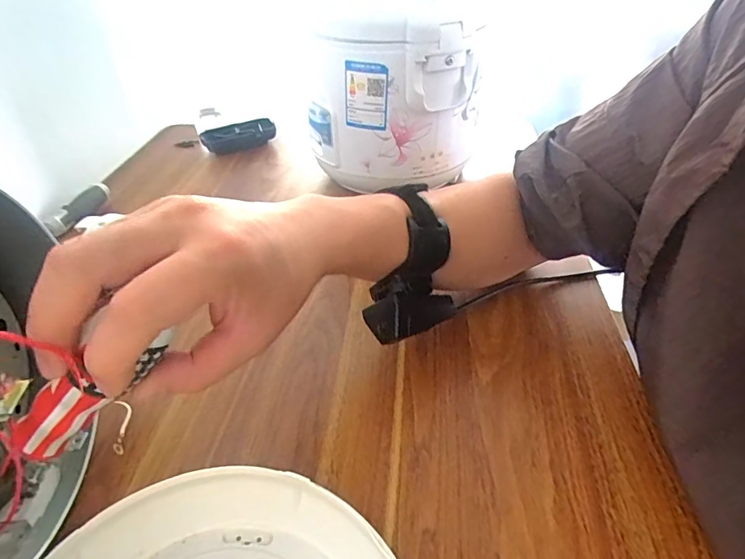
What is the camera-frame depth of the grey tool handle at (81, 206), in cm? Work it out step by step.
Opposite edges: (50, 232), (108, 187)
Real size parallel to the image plane ≈ 8.7 cm
Size in the image = √((108 − 50)² + (232 − 187)²) = 73 px
Focal length ≈ 460 px
Distance from the camera = focal length × real size ÷ size in the image = 460 × 8.7 ÷ 73 = 54.8 cm
